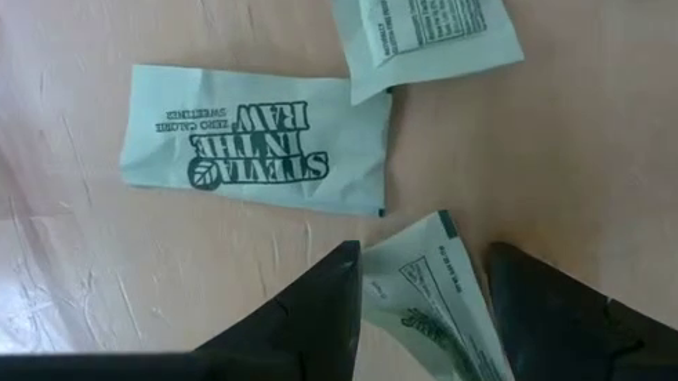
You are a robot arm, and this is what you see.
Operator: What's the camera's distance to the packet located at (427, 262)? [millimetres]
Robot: It's 108 millimeters away.
